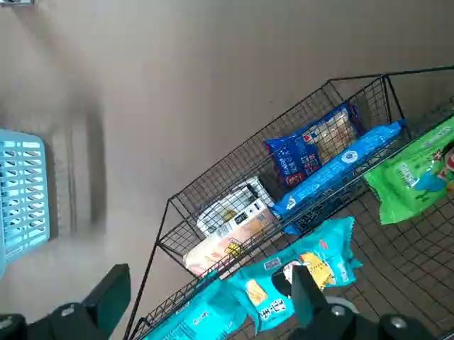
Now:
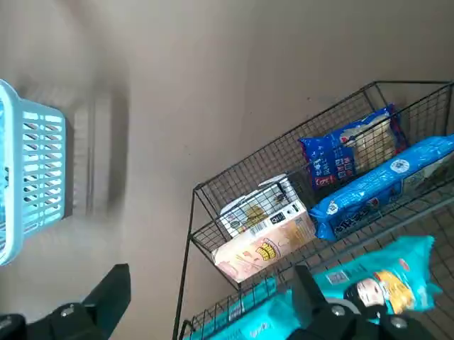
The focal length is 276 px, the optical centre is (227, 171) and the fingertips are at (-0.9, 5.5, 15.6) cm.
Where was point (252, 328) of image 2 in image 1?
[195, 316]
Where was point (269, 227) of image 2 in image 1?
[234, 227]
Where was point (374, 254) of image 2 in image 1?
[304, 239]
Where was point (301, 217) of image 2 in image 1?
[262, 214]
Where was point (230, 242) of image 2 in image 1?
[198, 245]
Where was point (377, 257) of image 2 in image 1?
[305, 241]
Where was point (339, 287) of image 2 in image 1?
[271, 271]
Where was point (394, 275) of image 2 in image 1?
[314, 255]
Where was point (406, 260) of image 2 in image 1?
[325, 240]
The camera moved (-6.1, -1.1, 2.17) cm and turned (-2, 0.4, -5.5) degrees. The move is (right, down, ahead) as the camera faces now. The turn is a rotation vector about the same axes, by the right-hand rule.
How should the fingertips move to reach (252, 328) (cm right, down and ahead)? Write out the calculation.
Same point in image 1: (195, 316)
Lens distortion: small
Without the rotation = (195, 316) rotated by (2, -0.4, 5.5) degrees = (181, 300)
Shift in x = 181 - 252 = -71 px
Pixels from centre = 181 - 227 = -46 px
Depth = (focal length * move right - pixels from centre * move ahead) / shift = (276 * (-6.1) - (-46) * 2.17) / (-71) = (-1683.6 - (-99.82)) / (-71) = -1583.78 / (-71) = 22.3 cm
Right of the camera ≈ 2.0 cm
Down from the camera ≈ 12.9 cm
Offset = (right, down, depth) - fingertips = (2.0, 12.9, 22.3) - (-0.9, 5.5, 15.6) = (2.9, 7.4, 6.7) cm
If I closed now, would that point be between the fingertips? no
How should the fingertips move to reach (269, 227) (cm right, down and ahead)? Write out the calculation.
Same point in image 1: (234, 227)
Lens distortion: small
Without the rotation = (234, 227) rotated by (2, -0.4, 5.5) degrees = (227, 217)
Shift in x = 227 - 269 = -42 px
Pixels from centre = 227 - 227 = 0 px
Depth = (focal length * move right - pixels from centre * move ahead) / shift = (276 * (-6.1) - 0 * 2.17) / (-42) = (-1683.6 - 0) / (-42) = -1683.6 / (-42) = 40.1 cm
Right of the camera = (x - centre x) * depth / focal length = (269 - 227) * 40.1 / 276 = 6.1 cm
Down from the camera = (y - centre y) * depth / focal length = (227 - 171) * 40.1 / 276 = 8.1 cm
Offset = (right, down, depth) - fingertips = (6.1, 8.1, 40.1) - (-0.9, 5.5, 15.6) = (7.0, 2.6, 24.5) cm
If I closed now, would that point be between the fingertips? no
